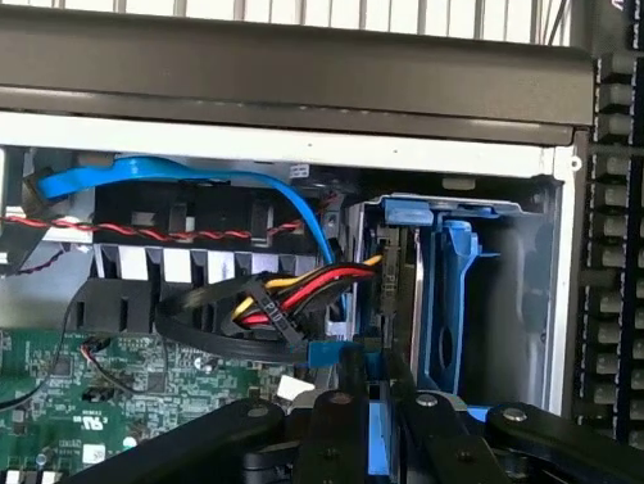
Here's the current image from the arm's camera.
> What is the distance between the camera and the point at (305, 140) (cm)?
16.6 centimeters.
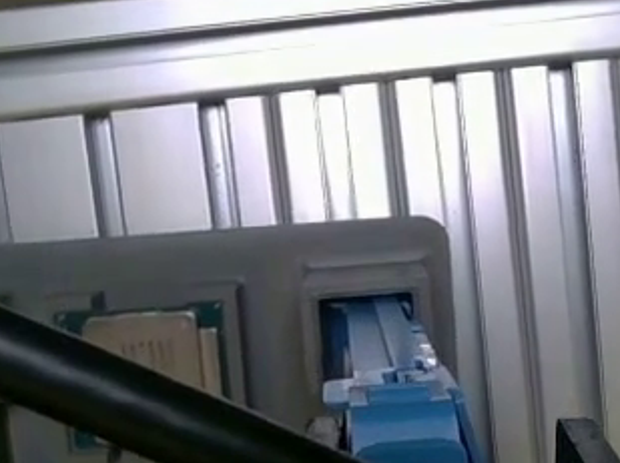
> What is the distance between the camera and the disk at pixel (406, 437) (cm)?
11.0 centimeters.
